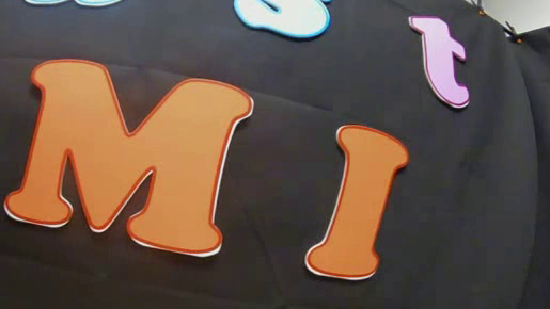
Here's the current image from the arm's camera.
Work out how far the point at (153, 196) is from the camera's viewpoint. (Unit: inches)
18.7 in
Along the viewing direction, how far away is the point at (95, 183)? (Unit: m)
0.452 m
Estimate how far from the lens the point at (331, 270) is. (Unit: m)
0.562 m
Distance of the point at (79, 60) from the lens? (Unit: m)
0.483 m
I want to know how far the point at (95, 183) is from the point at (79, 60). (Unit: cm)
24.1 cm
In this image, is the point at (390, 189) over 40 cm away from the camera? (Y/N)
Y
